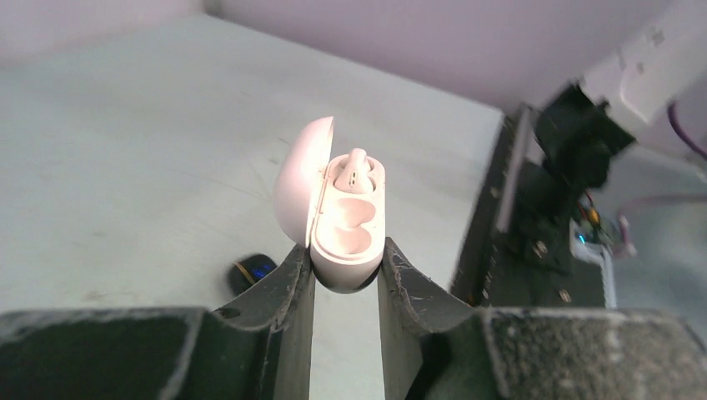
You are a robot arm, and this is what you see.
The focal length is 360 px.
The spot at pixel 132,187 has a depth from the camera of 15 inches.
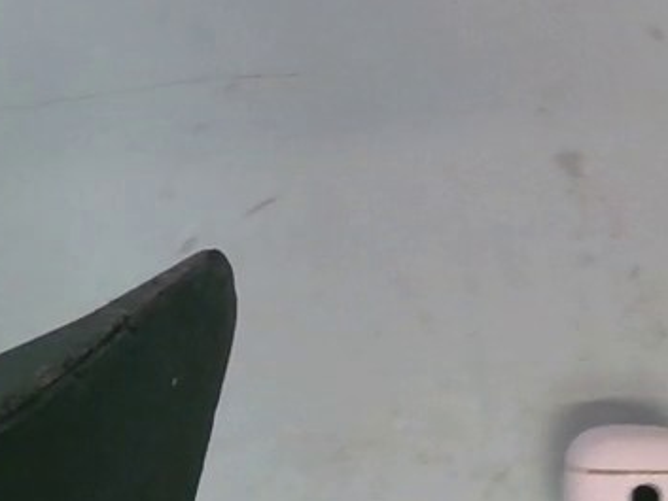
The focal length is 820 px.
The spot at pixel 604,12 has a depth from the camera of 13 inches.
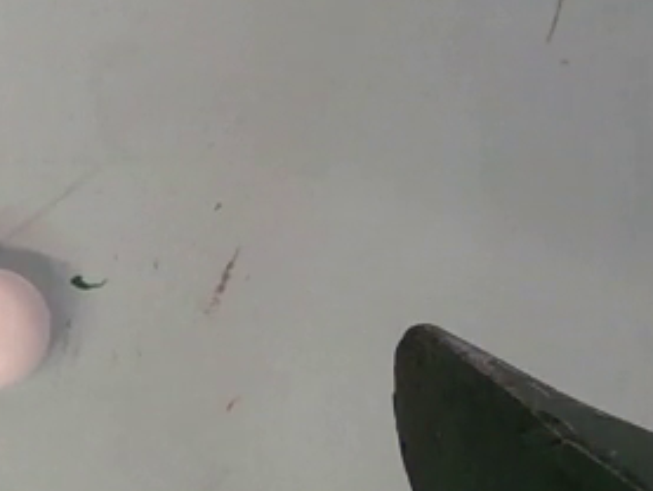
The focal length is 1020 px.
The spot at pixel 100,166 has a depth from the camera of 14 inches.
